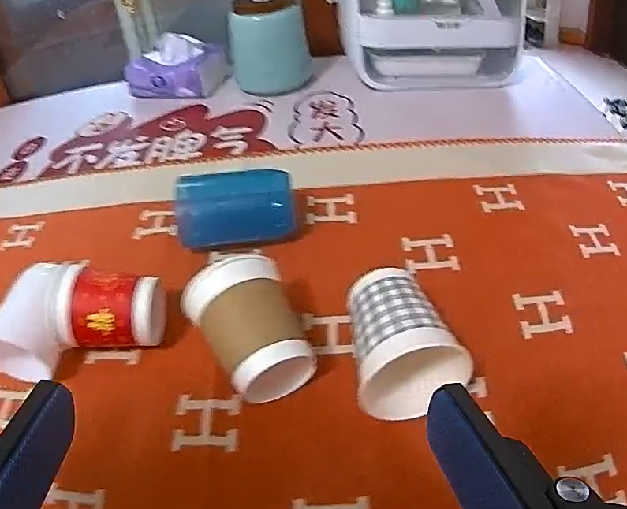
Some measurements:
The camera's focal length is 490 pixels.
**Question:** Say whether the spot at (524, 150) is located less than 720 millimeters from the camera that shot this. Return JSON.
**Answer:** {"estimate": true}

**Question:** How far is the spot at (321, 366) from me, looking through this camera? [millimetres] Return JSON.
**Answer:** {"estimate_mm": 344}

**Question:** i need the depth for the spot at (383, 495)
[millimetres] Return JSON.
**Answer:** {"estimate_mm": 272}

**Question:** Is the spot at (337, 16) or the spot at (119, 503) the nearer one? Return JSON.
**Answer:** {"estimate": "spot at (119, 503)"}

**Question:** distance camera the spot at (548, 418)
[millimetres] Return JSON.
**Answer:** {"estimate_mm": 297}

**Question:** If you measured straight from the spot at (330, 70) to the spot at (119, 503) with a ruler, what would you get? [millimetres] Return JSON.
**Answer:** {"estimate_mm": 656}

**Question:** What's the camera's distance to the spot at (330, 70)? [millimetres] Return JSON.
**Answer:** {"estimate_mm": 719}

